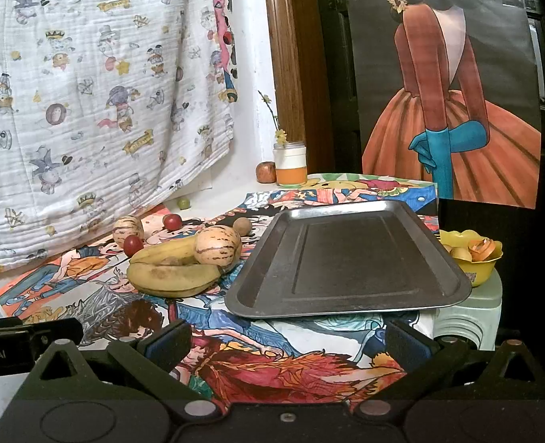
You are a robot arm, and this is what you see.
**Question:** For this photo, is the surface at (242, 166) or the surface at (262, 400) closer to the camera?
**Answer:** surface at (262, 400)

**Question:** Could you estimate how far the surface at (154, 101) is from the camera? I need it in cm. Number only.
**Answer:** 50.1

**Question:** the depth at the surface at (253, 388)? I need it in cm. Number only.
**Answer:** 15.5

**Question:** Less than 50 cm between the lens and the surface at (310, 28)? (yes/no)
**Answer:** no

